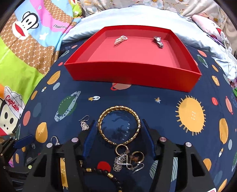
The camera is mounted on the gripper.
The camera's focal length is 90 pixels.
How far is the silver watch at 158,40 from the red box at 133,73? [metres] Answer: I'd say 0.196 m.
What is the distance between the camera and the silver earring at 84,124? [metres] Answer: It's 0.133 m away.
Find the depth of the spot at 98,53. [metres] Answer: I'd say 0.232 m.
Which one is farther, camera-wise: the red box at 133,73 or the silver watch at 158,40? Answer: I'd go with the silver watch.
